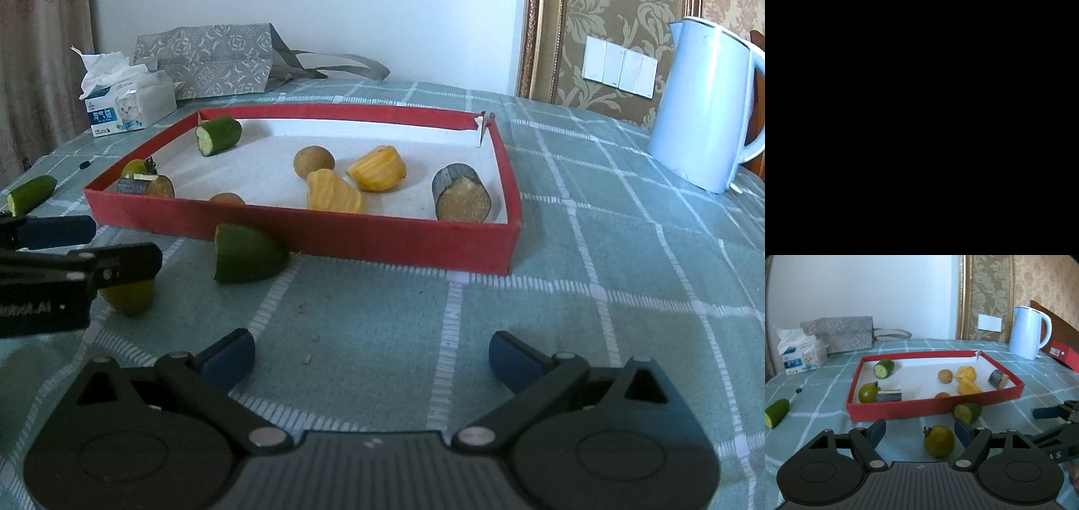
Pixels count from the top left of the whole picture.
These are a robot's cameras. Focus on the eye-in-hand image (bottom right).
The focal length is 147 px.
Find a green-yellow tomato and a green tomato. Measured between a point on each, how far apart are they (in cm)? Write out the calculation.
Green-yellow tomato: pixel (939, 440), depth ≈ 13.7 cm
Green tomato: pixel (868, 392), depth ≈ 20.5 cm
Difference in the image plane ≈ 10.5 cm
Depth difference = 20.5 − 13.7 = 6.8 cm
Straight-line distance = √(difference in the image plane² + depth difference²) = √(10.5² + 6.8²) = 12.5 cm
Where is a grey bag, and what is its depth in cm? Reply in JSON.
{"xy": [843, 332], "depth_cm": 43.8}
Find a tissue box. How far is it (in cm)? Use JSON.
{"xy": [802, 357], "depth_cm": 30.9}
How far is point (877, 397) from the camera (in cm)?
18.9
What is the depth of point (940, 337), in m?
0.825
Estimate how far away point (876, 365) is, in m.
0.289
